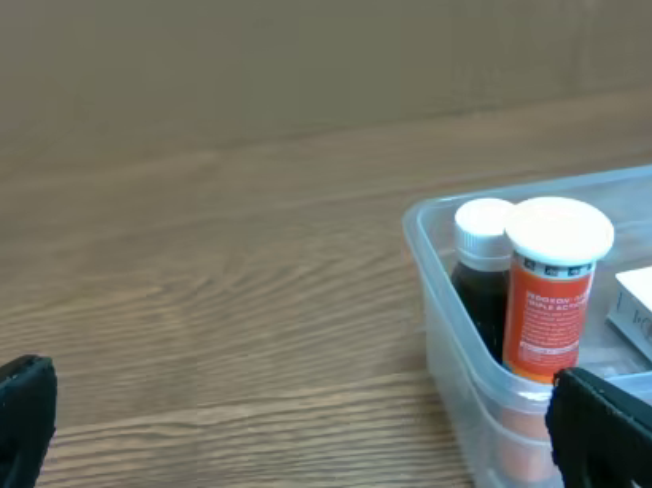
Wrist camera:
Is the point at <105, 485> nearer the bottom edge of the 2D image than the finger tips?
Yes.
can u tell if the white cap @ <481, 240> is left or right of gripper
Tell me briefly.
The answer is right.
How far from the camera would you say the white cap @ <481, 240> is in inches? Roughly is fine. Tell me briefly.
9 in, roughly.
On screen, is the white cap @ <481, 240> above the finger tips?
Yes.
